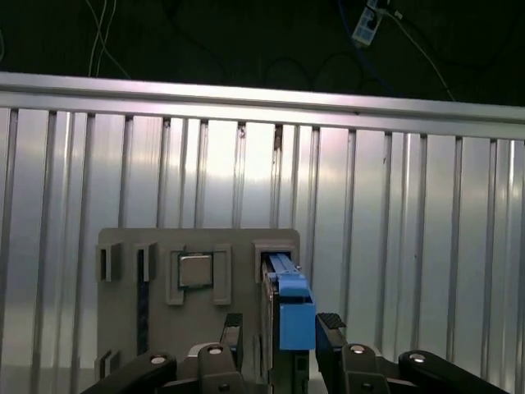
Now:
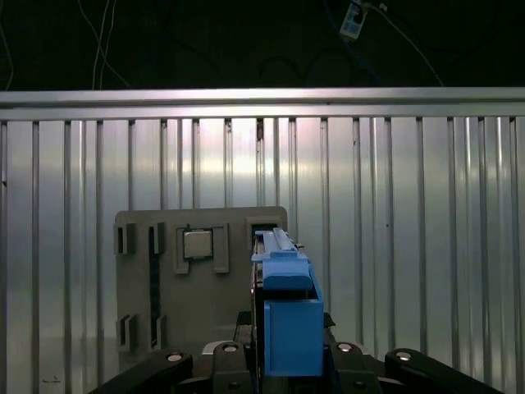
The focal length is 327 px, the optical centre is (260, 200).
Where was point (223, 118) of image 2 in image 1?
[236, 121]
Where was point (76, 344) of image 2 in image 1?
[45, 375]
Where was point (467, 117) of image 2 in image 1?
[513, 140]
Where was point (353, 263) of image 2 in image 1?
[374, 298]
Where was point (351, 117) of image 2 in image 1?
[383, 131]
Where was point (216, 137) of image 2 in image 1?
[227, 143]
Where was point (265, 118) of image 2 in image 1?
[285, 125]
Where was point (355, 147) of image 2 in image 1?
[385, 165]
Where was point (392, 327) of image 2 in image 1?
hidden
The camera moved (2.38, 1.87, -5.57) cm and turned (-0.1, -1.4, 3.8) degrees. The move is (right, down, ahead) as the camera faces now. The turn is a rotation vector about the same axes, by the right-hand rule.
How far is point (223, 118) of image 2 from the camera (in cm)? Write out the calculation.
Match in image 1: (236, 121)
Lens distortion: small
Without the rotation = (236, 121) rotated by (0.1, 1.4, -3.8) degrees = (239, 122)
Parallax in x = 239 - 223 = 16 px
Pixels from centre = 239 - 260 = -21 px
Depth = (focal length × move right - pixels from centre × move ahead) / parallax = (327 × 2.38 - (-21) × (-5.57)) / 16 = (778.26 - 116.97) / 16 = 661.29 / 16 = 41.3 cm
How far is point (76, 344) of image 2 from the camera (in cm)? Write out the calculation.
Match in image 1: (45, 375)
Lens distortion: small
Without the rotation = (45, 375) rotated by (0.1, 1.4, -3.8) degrees = (68, 385)
Parallax in y = 385 - 344 = 41 px
Pixels from centre = 385 - 200 = 185 px
Depth = (focal length × move down - pixels from centre × move ahead) / parallax = (327 × 1.87 - 185 × (-5.57)) / 41 = (611.49 - (-1030.45)) / 41 = 1641.94 / 41 = 40.0 cm
